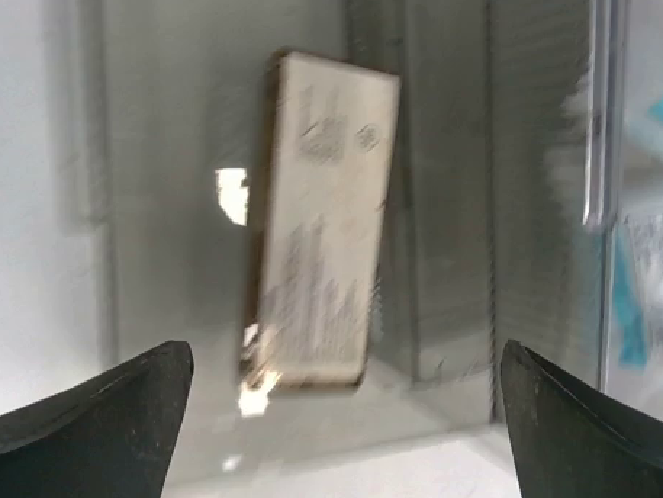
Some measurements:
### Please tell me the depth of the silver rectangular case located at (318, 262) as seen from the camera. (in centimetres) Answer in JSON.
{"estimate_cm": 23.3}

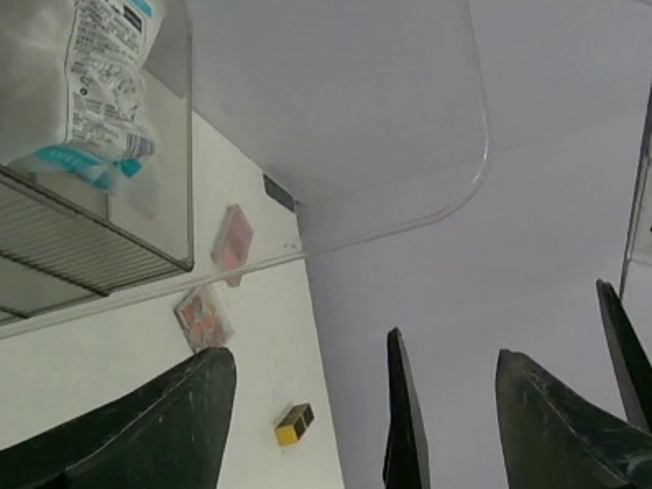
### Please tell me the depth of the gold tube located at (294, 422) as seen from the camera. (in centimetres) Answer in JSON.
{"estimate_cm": 75.0}

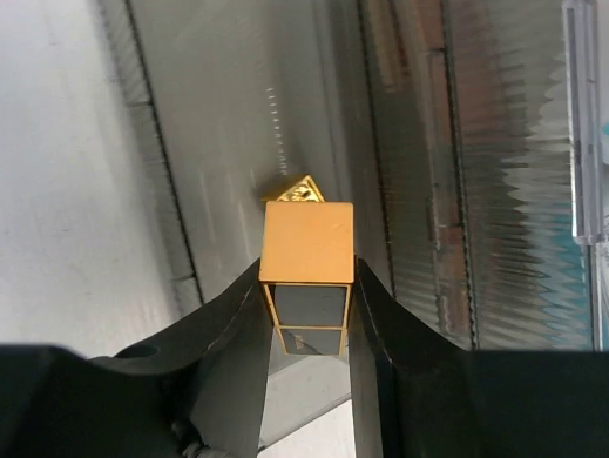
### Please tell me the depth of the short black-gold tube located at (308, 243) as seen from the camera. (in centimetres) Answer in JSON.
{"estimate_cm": 11.5}

